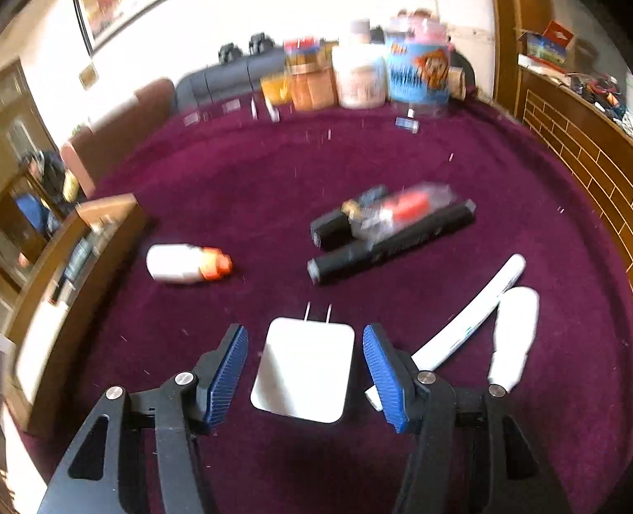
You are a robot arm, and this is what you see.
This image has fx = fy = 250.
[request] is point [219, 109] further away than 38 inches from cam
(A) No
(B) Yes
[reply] (A) No
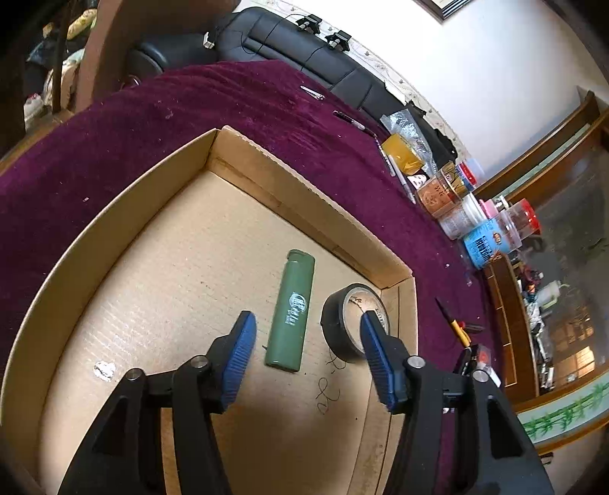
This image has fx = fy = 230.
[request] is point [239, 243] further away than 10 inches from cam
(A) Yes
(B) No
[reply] (B) No
